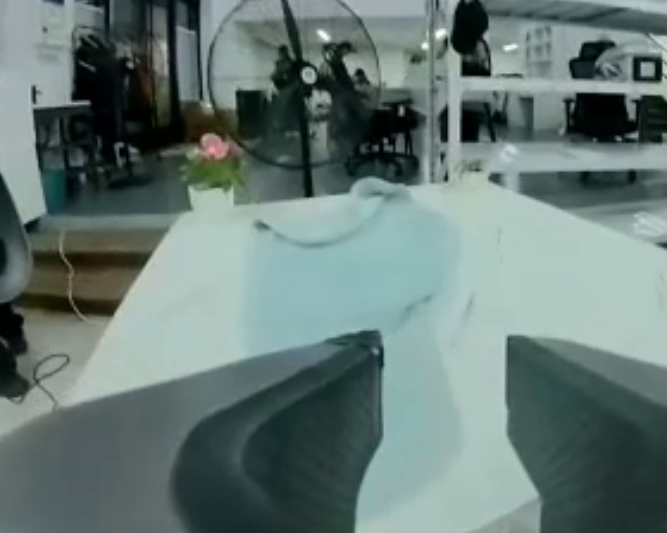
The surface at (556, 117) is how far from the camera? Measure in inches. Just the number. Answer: 188.5
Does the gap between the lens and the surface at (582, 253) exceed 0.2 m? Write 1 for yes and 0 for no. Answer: 1
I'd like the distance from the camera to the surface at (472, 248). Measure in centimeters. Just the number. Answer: 49.5
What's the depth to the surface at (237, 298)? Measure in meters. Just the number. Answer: 0.449
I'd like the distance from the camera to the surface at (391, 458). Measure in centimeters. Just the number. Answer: 23.5
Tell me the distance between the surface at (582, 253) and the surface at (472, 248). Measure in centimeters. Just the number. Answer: 15.9
